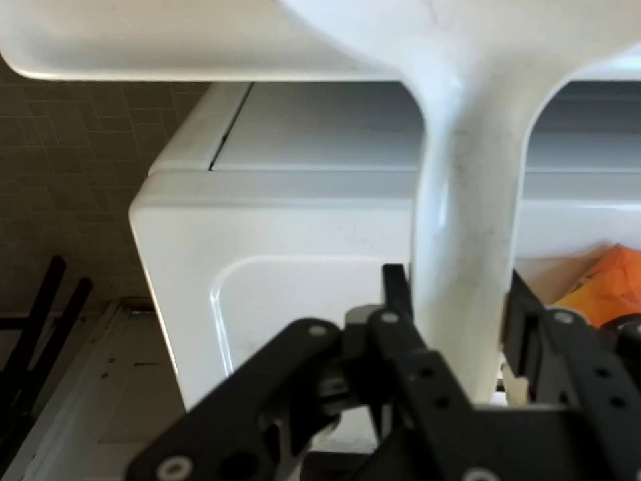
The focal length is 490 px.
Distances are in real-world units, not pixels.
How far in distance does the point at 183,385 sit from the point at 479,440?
1.037ft

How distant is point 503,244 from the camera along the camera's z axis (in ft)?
0.488

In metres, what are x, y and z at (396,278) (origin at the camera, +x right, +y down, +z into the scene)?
(0.024, 0.012, 0.151)

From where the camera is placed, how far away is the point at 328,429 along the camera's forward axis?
4.81 inches

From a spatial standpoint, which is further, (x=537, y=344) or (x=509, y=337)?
(x=509, y=337)

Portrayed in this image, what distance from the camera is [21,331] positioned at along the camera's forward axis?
141.2cm

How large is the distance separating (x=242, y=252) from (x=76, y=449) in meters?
1.208

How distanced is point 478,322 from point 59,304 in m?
1.610

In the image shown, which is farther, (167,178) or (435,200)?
(167,178)

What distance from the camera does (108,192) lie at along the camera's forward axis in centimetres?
136.7

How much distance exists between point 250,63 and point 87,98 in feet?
3.772

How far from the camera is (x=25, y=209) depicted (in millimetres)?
1415

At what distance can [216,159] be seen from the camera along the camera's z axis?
30.9 centimetres

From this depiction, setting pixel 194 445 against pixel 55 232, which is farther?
pixel 55 232

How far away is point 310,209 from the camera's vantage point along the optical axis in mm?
268

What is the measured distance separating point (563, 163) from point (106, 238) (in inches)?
54.77

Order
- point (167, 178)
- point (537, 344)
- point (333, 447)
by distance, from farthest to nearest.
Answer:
point (333, 447)
point (167, 178)
point (537, 344)

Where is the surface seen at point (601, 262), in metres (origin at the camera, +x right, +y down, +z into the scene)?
(0.157, 0.012, 0.264)

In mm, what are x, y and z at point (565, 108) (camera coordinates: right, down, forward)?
(189, -102, 365)

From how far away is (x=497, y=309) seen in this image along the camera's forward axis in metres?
0.151

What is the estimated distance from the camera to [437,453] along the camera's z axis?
0.072 m

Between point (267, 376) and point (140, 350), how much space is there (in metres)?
1.517

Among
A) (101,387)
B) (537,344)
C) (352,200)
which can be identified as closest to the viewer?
(537,344)
